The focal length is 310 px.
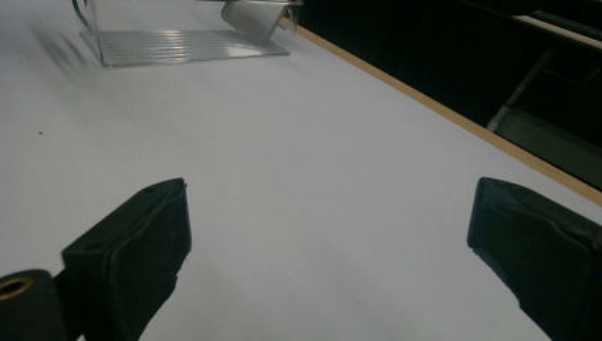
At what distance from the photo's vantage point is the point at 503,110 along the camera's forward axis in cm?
148.4

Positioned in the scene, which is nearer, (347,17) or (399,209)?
(399,209)

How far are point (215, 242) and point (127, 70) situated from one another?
0.763 ft

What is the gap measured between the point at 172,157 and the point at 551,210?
0.750ft

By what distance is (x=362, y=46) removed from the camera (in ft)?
5.053

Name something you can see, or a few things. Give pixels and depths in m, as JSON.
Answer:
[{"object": "tray", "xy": [176, 43], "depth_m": 0.386}]

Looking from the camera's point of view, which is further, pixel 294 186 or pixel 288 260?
pixel 294 186

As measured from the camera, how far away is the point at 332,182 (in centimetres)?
25.9

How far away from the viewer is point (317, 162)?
27.4 cm

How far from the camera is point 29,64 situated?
283 mm

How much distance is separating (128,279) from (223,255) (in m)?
0.127

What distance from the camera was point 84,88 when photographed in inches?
10.79

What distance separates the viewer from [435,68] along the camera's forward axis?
1.704m

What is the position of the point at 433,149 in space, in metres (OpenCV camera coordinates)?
(0.149, -0.023, 0.344)

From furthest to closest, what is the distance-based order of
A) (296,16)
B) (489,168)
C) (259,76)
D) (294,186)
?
(296,16) > (259,76) > (489,168) > (294,186)

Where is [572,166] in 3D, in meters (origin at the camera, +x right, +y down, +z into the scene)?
(1.230, -0.015, 1.383)

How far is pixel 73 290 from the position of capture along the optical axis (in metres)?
0.057

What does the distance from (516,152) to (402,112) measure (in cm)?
18.5
